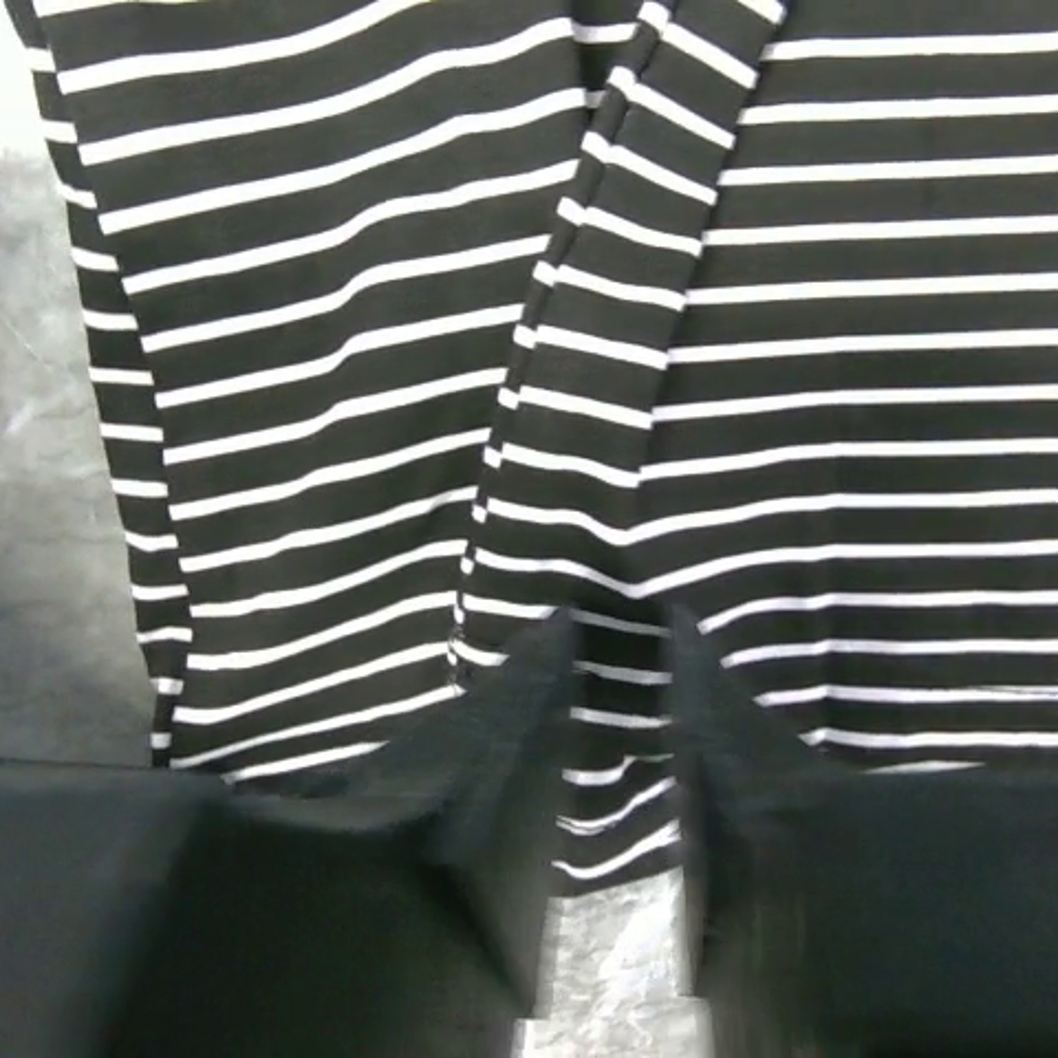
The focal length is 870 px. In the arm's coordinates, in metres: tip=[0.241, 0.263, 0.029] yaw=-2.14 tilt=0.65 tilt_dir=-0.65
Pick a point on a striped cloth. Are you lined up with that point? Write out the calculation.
Striped cloth: at (884, 336)
Going straight down, the gripper lands at: (618, 605)
Error right in the image ≈ 0.049 m
Error up in the image ≈ 0.050 m
Image right, in the arm's axes = (cos(yaw), sin(yaw)) = (cos(-2.14), sin(-2.14)) = (-0.539, -0.842)
Image up, in the arm's axes = (-sin(yaw), cos(yaw)) = (0.842, -0.539)
Move = error right · image right + error up · image up = 0.049 · (-0.539, -0.842) + 0.050 · (0.842, -0.539) = (0.016, -0.068) m
New position = tip + move = (0.241, 0.263) + (0.016, -0.068) = (0.257, 0.195) m
Length of the move = √(0.016² + (-0.068)²) = 0.070 m
Lined up (within 0.02 m)? 0.070 ≥ 0.02, so no
